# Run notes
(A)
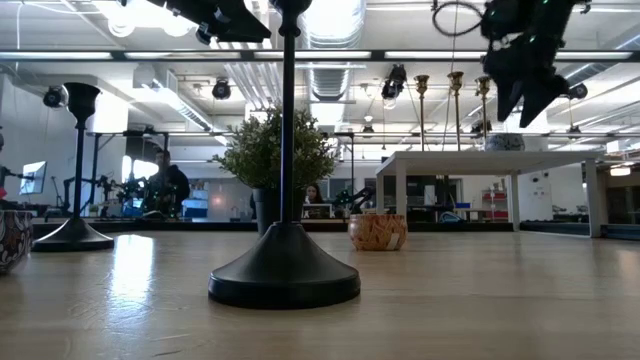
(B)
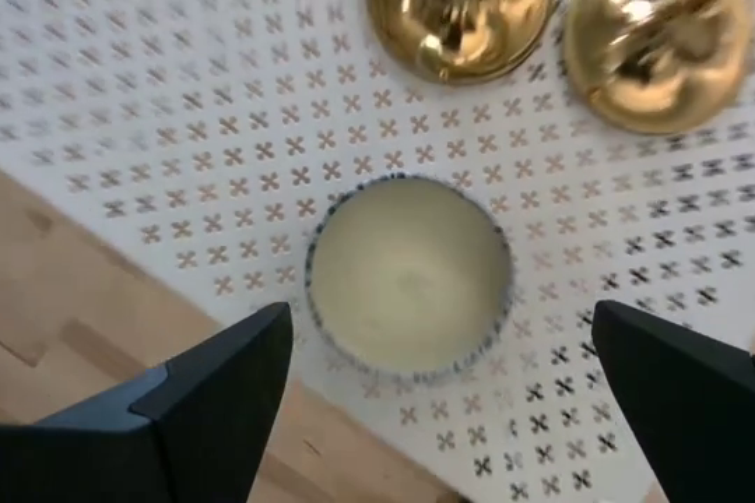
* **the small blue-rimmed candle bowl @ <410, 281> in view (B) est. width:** 5.8 centimeters
